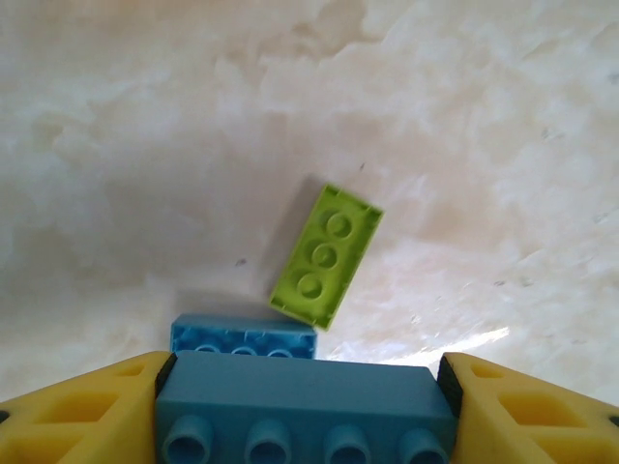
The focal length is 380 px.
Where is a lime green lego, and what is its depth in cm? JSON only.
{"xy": [342, 222], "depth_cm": 18.3}
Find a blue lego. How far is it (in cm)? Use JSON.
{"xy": [226, 410], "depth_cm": 7.4}
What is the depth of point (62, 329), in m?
0.180
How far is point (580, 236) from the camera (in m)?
0.207
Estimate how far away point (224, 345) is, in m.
0.165
